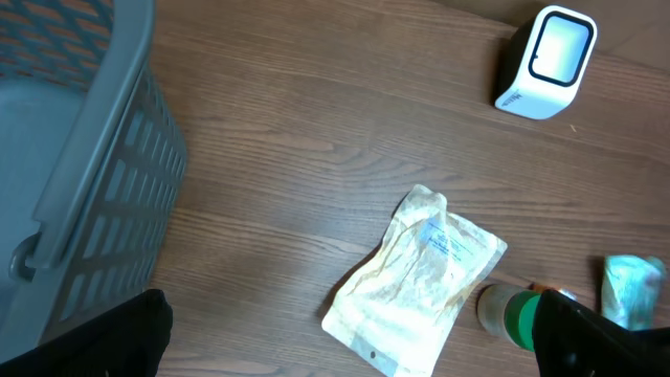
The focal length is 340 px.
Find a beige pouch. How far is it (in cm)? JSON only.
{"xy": [399, 302], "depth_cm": 41.3}
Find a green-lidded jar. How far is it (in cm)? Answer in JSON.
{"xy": [498, 313], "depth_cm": 40.0}
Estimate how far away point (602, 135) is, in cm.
52.1
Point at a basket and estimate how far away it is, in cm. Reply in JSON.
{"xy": [94, 146], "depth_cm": 15.7}
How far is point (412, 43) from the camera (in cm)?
49.5
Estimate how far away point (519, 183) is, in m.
0.489
